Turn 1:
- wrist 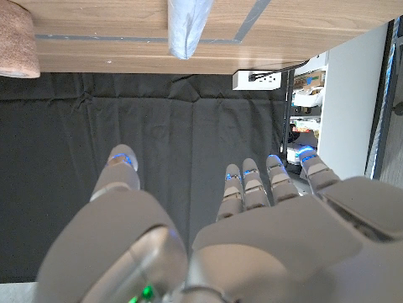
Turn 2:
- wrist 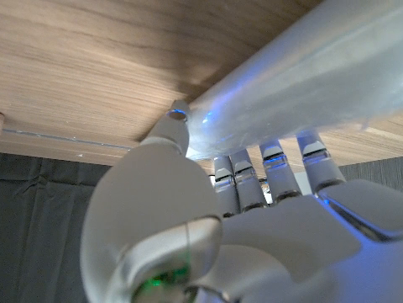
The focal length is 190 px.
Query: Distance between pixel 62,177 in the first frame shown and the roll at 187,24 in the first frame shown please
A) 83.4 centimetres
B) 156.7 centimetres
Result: A) 83.4 centimetres
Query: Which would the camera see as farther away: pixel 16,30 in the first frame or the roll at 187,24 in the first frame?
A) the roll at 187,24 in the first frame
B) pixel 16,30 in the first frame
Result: B) pixel 16,30 in the first frame
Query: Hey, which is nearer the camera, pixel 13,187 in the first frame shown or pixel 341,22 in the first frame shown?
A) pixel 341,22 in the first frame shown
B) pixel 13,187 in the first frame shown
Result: A) pixel 341,22 in the first frame shown
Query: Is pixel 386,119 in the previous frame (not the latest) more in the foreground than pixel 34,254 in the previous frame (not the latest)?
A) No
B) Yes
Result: A) No
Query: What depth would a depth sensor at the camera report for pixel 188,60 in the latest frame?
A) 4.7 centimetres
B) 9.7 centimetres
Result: B) 9.7 centimetres
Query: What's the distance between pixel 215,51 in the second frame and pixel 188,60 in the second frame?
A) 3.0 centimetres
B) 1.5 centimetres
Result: B) 1.5 centimetres
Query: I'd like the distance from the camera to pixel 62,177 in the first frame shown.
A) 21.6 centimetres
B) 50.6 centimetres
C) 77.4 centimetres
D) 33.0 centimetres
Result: C) 77.4 centimetres
